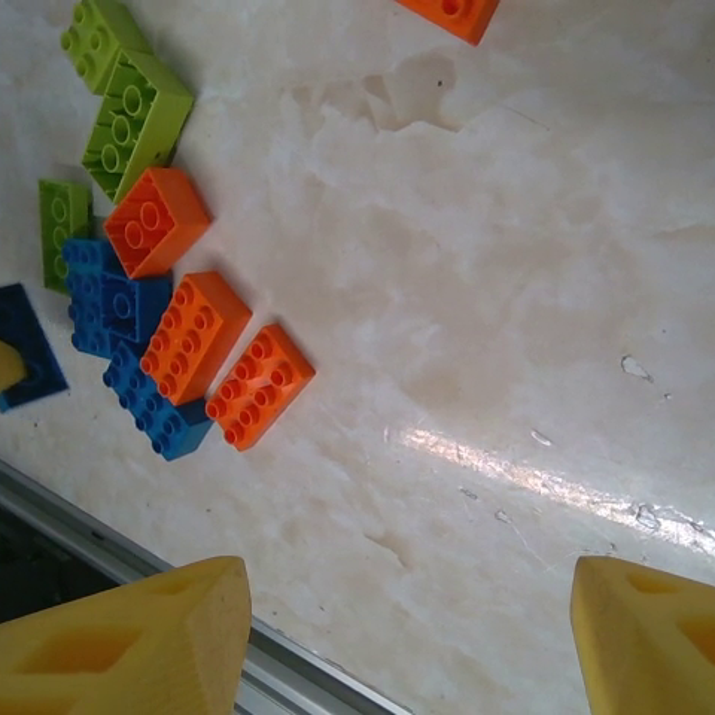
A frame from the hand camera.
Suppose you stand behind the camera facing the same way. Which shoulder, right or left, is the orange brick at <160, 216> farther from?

right

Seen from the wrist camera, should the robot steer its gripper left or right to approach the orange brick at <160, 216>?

left

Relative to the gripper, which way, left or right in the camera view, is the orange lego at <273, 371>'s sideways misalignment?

left

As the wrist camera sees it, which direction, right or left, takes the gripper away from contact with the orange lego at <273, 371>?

right

